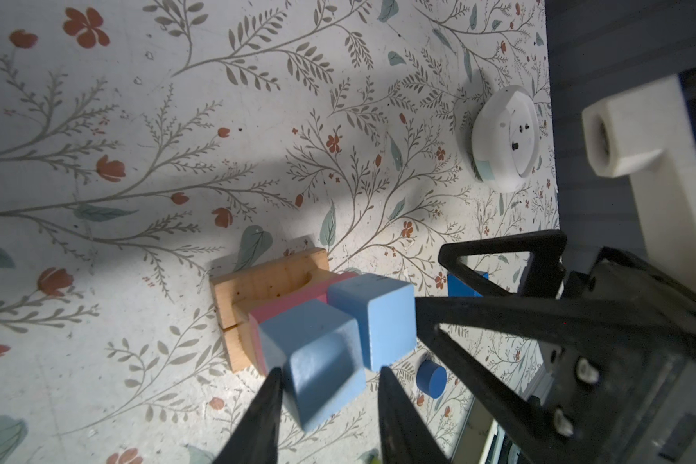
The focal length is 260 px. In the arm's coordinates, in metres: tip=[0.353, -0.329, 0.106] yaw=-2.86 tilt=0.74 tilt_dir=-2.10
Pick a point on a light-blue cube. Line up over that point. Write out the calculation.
Light-blue cube: at (310, 338)
Spot straight below the gripper: (327, 384)
Error right in the picture ≈ -0.006 m
Error up in the picture ≈ 0.016 m
Picture right, in the arm's axes = (cos(yaw), sin(yaw)) = (cos(-2.86), sin(-2.86)) = (-0.961, -0.278)
Picture up, in the arm's axes = (-sin(yaw), cos(yaw)) = (0.278, -0.961)
Move = error right * picture right + error up * picture up = -0.006 * (-0.961, -0.278) + 0.016 * (0.278, -0.961) = (0.010, -0.014) m
Goal = tip + move = (0.353, -0.329) + (0.010, -0.014) = (0.363, -0.343) m
Length of the move = sqrt(0.010^2 + (-0.014)^2) = 0.017 m
Lined up to begin with (within 0.02 m)? 0.017 < 0.02, so yes
